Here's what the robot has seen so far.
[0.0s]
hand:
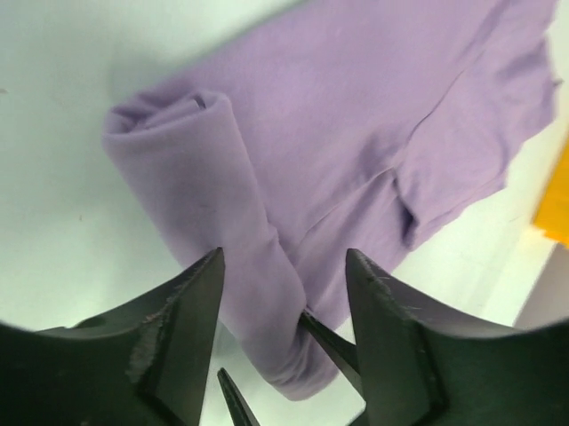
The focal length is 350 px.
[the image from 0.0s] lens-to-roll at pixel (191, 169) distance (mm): 157
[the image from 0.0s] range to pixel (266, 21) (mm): 172
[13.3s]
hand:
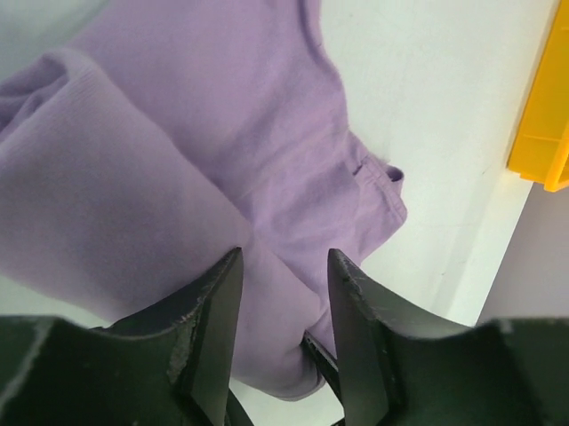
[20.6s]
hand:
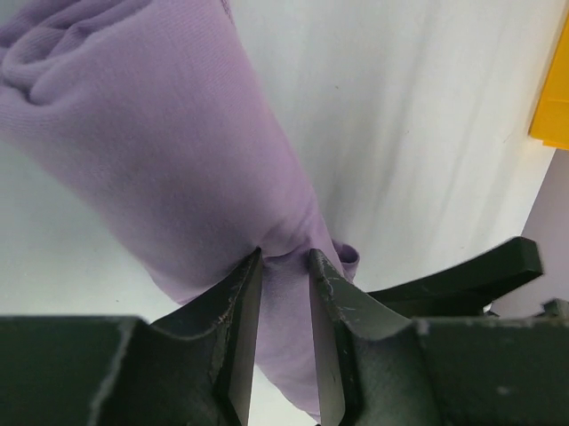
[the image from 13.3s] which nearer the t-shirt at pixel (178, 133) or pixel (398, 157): t-shirt at pixel (178, 133)
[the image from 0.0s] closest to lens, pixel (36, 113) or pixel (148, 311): pixel (148, 311)
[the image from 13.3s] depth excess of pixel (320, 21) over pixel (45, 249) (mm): 80
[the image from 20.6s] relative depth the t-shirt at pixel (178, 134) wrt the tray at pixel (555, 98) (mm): -303
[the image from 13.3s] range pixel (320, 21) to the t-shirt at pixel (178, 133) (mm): 100
